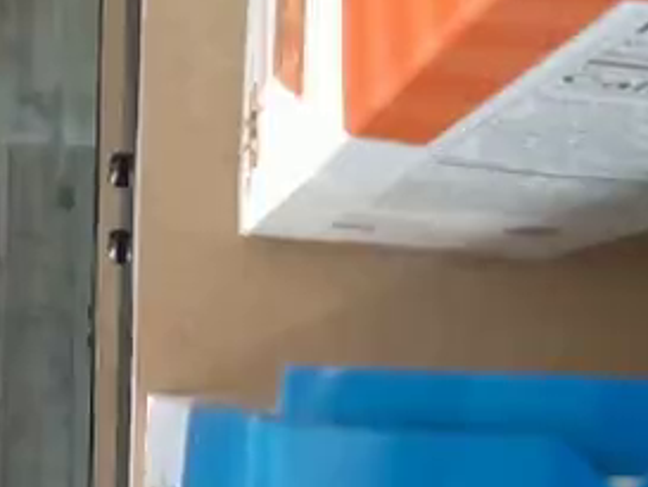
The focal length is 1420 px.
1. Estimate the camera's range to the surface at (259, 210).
Around 0.291 m.
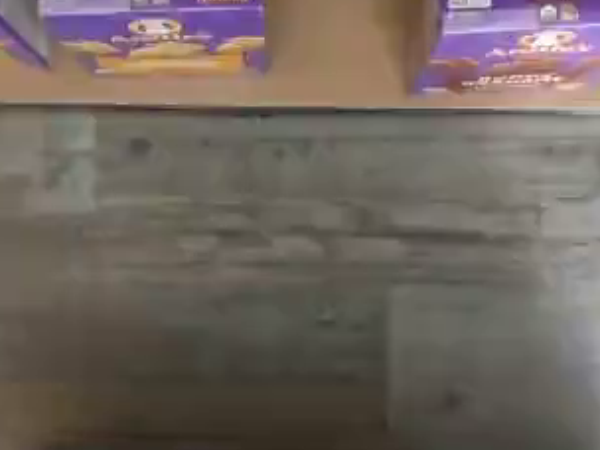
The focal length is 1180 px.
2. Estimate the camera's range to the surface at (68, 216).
Around 0.993 m.
